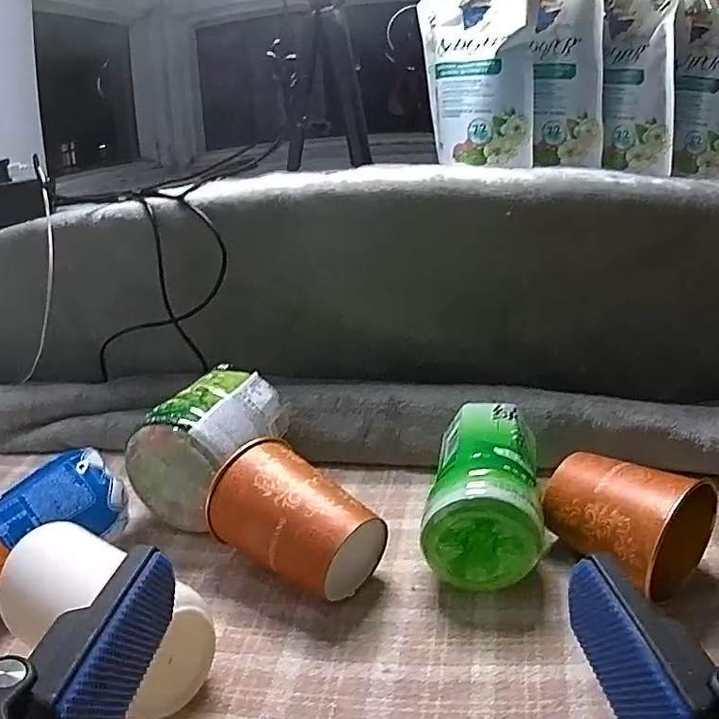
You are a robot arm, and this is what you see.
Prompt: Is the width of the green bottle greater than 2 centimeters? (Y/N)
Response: Y

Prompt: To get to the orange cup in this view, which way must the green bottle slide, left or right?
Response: left

